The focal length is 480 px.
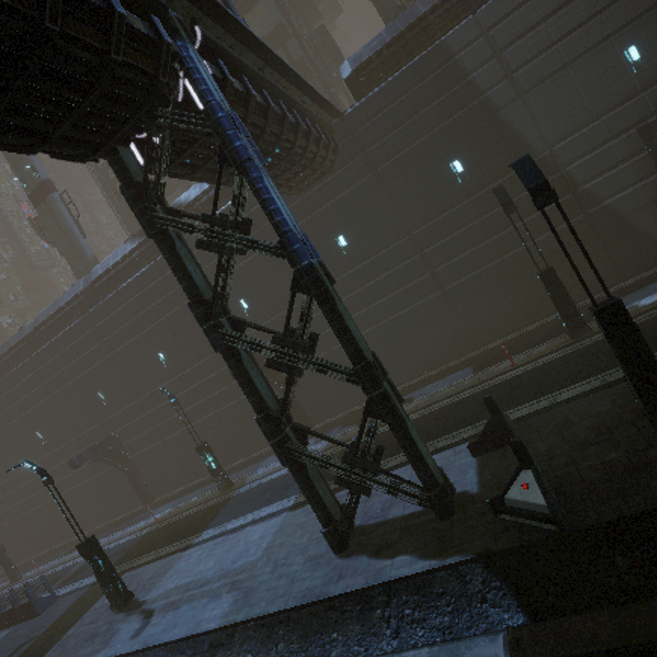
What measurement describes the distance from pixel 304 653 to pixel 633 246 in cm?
1896

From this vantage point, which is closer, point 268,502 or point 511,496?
point 511,496

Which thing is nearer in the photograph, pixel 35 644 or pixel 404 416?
pixel 404 416

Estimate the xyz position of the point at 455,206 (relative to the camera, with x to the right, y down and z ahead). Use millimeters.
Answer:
(5295, -5185, 21791)

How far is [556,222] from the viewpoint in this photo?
67.6ft

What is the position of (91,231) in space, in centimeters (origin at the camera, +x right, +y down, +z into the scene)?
(-3918, -1582, 7640)

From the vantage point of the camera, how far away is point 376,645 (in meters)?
8.74

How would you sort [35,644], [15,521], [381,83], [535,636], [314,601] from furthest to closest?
[15,521] → [381,83] → [35,644] → [314,601] → [535,636]

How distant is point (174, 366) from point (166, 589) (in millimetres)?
14533

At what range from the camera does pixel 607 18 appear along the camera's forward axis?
62.4 ft

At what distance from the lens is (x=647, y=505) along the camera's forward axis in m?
7.83

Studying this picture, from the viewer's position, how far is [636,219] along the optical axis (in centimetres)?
2015

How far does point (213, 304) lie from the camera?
34.6 feet

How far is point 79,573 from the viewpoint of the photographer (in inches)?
842

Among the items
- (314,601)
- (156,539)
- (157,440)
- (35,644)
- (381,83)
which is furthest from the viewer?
(157,440)

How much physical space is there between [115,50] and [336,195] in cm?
1549

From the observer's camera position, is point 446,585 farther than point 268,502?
No

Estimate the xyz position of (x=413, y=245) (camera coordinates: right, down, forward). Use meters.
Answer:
(3.60, -3.61, 22.11)

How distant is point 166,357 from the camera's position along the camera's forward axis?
26.8 m

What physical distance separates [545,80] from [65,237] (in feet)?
96.4

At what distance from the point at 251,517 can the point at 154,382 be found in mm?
13682

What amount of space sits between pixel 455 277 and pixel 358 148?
7.04 meters

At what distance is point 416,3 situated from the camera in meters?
21.3
